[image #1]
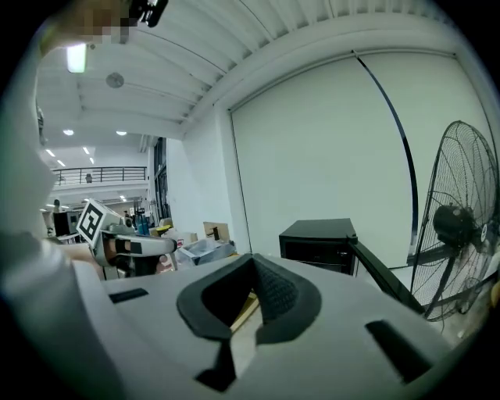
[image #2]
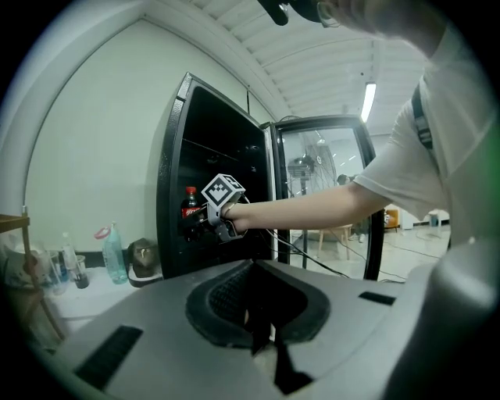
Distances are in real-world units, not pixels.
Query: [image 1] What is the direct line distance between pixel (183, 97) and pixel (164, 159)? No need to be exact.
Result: 3.0 m.
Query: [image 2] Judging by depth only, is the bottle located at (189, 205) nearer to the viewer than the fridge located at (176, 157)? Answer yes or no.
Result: No.
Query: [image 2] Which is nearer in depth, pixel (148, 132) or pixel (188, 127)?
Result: Pixel (188, 127).
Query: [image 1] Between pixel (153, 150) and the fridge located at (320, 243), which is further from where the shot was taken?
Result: Pixel (153, 150).
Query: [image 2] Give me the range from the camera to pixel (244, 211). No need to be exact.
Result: 0.3 m.
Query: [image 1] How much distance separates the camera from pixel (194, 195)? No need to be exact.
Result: 1.8 m.
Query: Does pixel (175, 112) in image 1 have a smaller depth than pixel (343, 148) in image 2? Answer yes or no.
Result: No.
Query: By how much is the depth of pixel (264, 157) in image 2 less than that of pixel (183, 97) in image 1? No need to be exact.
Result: 0.9 m.
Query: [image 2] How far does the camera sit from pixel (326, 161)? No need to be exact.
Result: 0.4 m.
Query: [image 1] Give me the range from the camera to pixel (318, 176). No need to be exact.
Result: 1.0 m.
